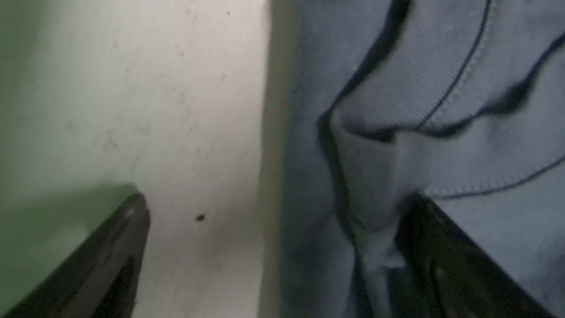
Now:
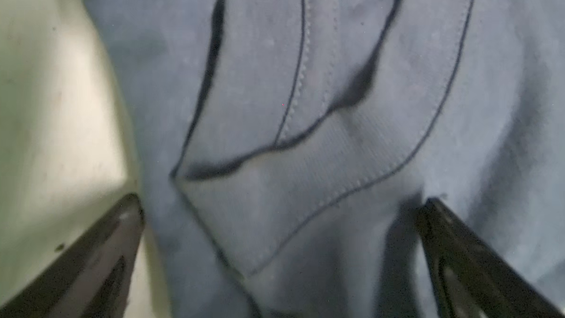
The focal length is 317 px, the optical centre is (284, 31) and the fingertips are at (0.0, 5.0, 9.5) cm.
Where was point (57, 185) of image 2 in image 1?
[206, 161]
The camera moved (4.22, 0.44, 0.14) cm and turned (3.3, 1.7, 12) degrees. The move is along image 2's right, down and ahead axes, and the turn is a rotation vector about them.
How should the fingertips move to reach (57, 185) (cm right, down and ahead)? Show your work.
In image 1: (206, 161)
Lens distortion: small
Corrected for the turn = (206, 161) rotated by (-3.3, -1.7, -12) degrees = (226, 199)
Parallax in x = 226 - 57 = 169 px
Pixels from centre = 226 - 284 = -58 px
Depth = (focal length · move right - pixels from centre · move ahead) / parallax = (317 · 4.22 - (-58) · 0.14) / 169 = (1337.74 - (-8.12)) / 169 = 1345.86 / 169 = 8.0 cm
Right of the camera ≈ -5.7 cm
Down from the camera ≈ 3.6 cm
Offset = (right, down, depth) - fingertips = (-5.7, 3.6, 8.0) - (0.0, 5.0, 9.5) = (-5.7, -1.4, -1.5) cm
Would closing now pinch that exact spot? no
